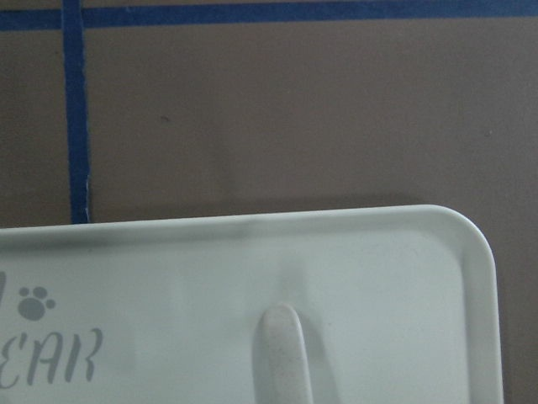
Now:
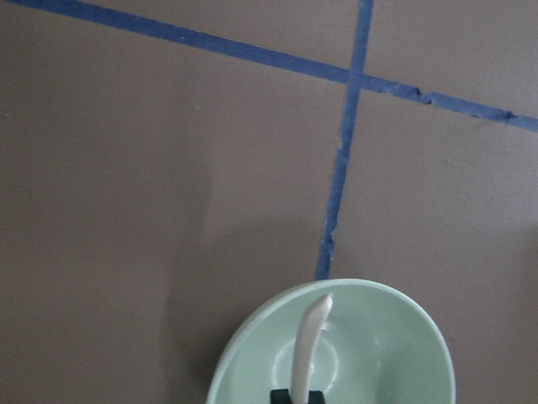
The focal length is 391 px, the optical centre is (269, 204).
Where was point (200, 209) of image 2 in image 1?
out of view
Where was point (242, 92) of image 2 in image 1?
out of view
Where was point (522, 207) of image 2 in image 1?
out of view
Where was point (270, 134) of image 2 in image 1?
out of view
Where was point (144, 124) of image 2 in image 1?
out of view
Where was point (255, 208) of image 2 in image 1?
out of view
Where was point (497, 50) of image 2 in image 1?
out of view
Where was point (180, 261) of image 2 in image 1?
out of view
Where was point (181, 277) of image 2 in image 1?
out of view
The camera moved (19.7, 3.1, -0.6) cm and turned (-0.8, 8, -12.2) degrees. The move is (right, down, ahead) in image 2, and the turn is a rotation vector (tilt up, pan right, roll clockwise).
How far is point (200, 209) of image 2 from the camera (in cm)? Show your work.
Match in image 1: out of view, so can't triangulate
Depth ≈ 23.5 cm
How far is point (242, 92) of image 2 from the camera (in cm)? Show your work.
Match in image 1: out of view, so can't triangulate
Depth ≈ 23.9 cm
